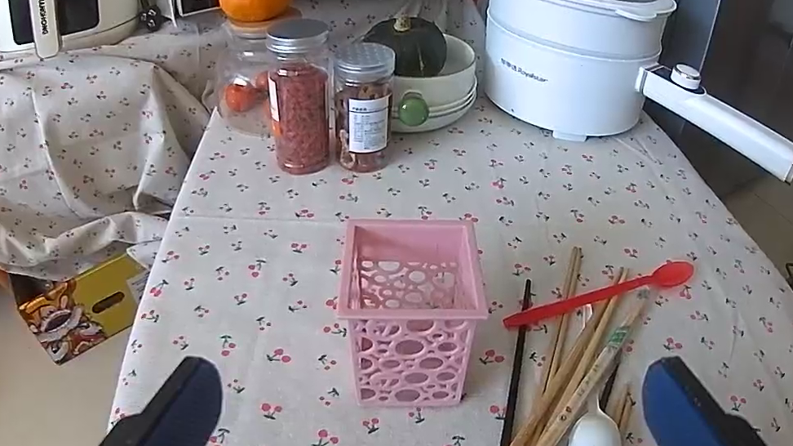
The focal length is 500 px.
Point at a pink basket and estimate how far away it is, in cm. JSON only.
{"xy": [400, 346], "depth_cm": 27.1}
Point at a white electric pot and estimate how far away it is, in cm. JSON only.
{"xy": [572, 44], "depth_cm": 49.6}
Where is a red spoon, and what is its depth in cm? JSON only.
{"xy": [671, 272], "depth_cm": 40.7}
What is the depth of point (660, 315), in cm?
38.4
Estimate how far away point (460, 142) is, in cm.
56.0
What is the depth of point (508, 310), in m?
0.384
